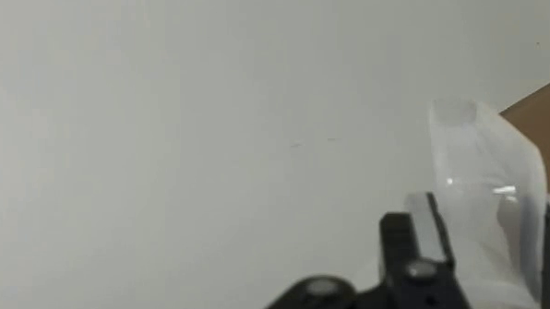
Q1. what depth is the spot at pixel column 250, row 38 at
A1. 0.928 metres.

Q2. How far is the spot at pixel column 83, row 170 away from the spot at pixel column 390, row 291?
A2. 0.678 metres.

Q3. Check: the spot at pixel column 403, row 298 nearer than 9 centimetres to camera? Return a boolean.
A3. False

